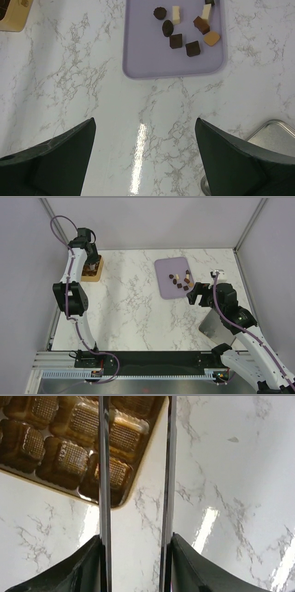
the golden-brown compartmented box at column 22, row 413 side relative to gripper (left/right) = Left.
forward reach from the jaw tips to the golden-brown compartmented box at column 22, row 413 = 15.6 cm.
